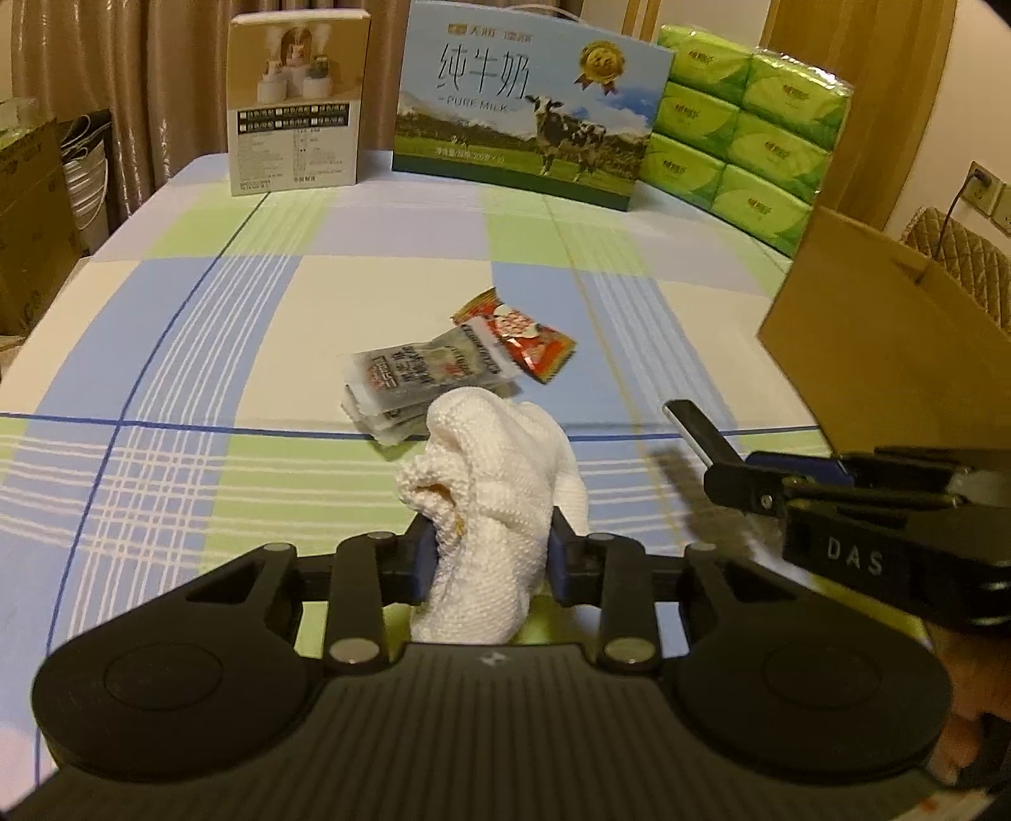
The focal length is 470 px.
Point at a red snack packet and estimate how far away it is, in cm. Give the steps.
Location: (542, 348)
Edge pixels: (470, 301), (562, 364)
Apparent size = √((562 − 470)² + (364 − 301)²) = 112 px
Actual size ≈ 7.0 cm
Depth = focal length × actual size ÷ apparent size = 470 × 7.0 ÷ 112 = 29.4 cm
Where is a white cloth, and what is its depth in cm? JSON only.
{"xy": [490, 477], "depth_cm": 12.6}
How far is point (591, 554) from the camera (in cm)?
10.4
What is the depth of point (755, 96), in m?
0.438
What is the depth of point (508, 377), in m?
0.256
